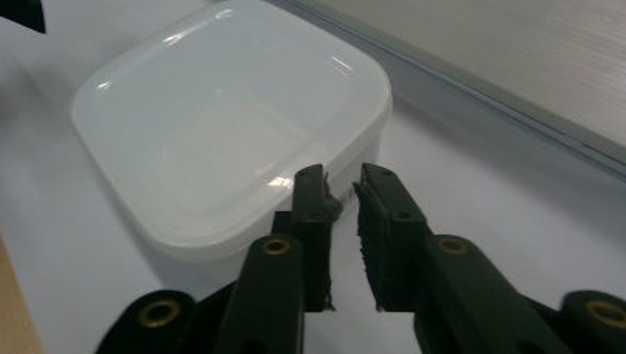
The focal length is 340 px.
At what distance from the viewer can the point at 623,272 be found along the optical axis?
5.70 inches

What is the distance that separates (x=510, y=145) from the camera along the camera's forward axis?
0.187 meters

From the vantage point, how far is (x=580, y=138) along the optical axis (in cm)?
17.3

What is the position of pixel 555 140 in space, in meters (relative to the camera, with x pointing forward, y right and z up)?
(0.184, 0.133, 0.020)

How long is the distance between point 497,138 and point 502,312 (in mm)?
162

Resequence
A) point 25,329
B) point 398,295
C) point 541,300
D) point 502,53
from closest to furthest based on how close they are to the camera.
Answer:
point 398,295
point 541,300
point 25,329
point 502,53

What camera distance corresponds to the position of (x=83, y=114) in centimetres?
14.4

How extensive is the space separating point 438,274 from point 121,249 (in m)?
0.176

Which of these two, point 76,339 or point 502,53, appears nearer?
point 76,339

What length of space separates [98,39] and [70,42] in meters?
0.027

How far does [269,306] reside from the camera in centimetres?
5.4

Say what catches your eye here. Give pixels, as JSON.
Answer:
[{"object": "box", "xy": [229, 117]}]

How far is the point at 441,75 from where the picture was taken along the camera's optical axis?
0.215 metres

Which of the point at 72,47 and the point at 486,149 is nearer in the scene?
the point at 486,149

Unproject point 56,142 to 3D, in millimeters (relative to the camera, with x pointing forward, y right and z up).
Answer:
(234, -179, 24)

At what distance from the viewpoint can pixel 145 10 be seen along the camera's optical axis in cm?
31.8

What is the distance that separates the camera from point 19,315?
0.171m

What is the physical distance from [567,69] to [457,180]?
0.096 metres
